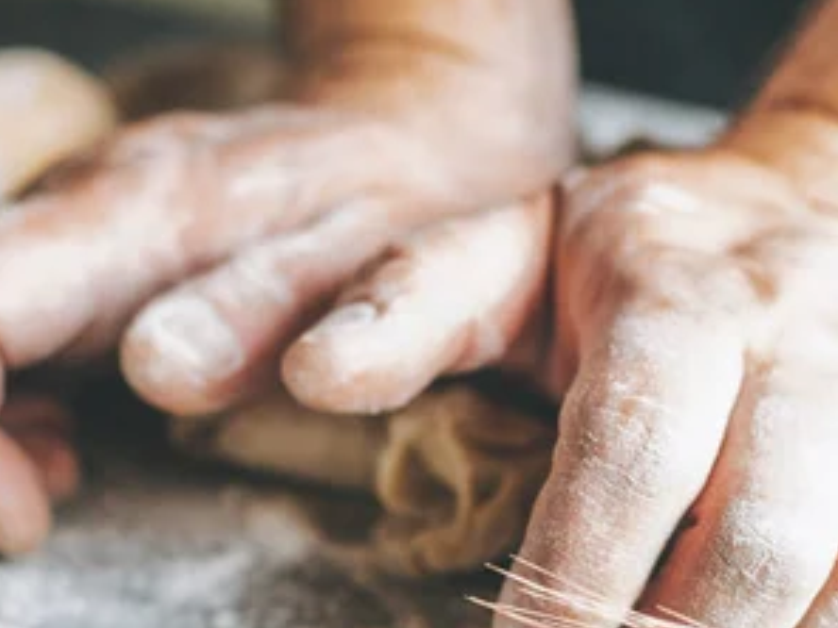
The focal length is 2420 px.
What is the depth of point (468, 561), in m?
0.567
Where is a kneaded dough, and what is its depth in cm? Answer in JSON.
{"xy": [406, 468], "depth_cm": 57.9}
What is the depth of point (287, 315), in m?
0.555
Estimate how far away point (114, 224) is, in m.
0.570
